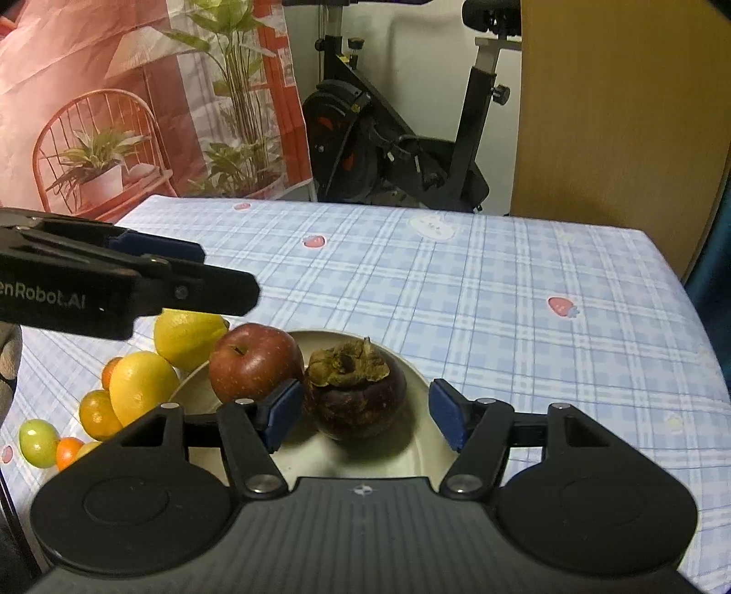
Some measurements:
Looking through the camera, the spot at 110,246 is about 14 centimetres away.
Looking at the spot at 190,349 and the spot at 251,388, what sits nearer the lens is the spot at 251,388.
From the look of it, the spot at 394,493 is 5 centimetres from the camera.
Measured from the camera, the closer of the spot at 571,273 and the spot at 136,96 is the spot at 571,273.
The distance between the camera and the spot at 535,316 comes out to 26 centimetres.
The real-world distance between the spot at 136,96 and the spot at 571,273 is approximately 106 centimetres.
